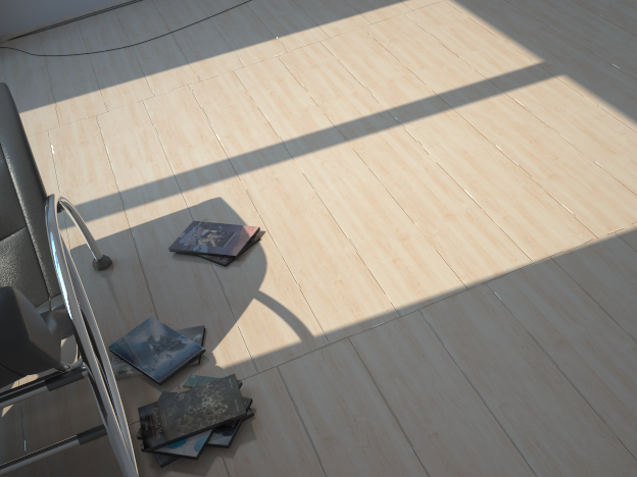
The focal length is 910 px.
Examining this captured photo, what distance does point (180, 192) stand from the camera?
13.0 ft

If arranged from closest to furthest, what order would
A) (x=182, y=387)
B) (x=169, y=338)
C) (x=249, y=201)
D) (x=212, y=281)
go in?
(x=182, y=387) → (x=169, y=338) → (x=212, y=281) → (x=249, y=201)

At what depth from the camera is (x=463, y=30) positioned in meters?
4.72

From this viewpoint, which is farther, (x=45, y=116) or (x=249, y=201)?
(x=45, y=116)

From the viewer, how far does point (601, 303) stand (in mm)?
2802

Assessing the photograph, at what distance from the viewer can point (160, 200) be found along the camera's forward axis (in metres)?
3.95

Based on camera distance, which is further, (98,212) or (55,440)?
(98,212)

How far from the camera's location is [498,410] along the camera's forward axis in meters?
2.54

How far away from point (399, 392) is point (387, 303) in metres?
0.43

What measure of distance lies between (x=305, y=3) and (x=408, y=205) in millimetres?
2422

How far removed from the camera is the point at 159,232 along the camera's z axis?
3.73m

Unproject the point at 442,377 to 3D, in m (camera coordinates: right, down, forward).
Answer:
(0.37, 0.42, 2.70)

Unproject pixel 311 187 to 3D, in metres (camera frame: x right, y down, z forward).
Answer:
(-0.03, -0.21, 3.77)

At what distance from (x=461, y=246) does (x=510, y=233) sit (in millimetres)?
182

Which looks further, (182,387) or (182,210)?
(182,210)

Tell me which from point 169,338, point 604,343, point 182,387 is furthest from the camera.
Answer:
point 169,338

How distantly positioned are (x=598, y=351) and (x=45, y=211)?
1670 millimetres

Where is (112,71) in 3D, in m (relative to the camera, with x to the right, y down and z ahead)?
(-1.15, -0.94, 5.27)

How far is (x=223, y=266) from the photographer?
3.44 metres

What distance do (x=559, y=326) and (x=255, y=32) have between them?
314 cm

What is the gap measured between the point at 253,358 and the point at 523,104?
70.0 inches

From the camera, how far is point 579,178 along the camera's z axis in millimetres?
3390

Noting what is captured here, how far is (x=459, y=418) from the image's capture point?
8.35 feet
